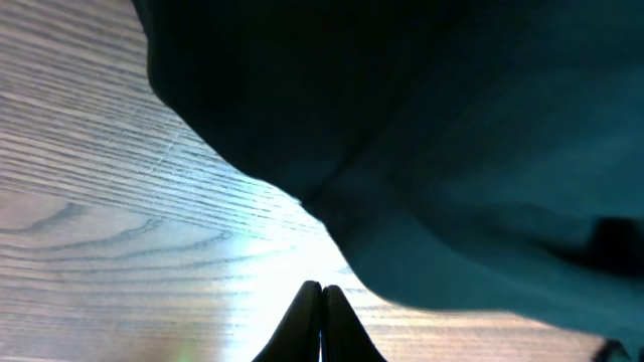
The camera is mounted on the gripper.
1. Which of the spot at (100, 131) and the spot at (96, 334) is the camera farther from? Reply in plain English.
The more distant is the spot at (96, 334).
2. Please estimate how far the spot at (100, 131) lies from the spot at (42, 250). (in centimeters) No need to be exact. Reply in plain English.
Approximately 7 centimetres.
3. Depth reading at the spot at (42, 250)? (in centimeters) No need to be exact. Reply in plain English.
It's 14 centimetres away.
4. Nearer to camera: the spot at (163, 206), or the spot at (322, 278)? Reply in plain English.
The spot at (163, 206) is the nearer one.
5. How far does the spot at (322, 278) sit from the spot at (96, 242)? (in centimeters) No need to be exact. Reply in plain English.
approx 11 centimetres
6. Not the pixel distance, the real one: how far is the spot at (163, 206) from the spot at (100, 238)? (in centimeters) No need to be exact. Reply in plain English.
Approximately 4 centimetres.
